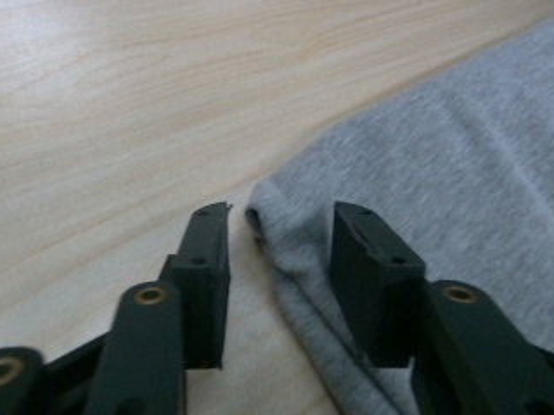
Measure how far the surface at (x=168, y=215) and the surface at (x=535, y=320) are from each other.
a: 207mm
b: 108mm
b
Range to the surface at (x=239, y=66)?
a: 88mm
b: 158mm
b
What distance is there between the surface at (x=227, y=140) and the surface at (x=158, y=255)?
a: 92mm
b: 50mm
b
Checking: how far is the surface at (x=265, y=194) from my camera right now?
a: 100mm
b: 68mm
a
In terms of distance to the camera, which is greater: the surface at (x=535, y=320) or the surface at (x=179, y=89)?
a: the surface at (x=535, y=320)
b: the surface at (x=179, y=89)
b
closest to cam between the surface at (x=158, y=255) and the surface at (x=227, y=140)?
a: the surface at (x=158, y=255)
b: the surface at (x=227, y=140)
a
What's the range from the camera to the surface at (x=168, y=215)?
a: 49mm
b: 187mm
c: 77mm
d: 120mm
d
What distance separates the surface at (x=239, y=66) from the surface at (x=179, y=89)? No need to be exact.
29mm
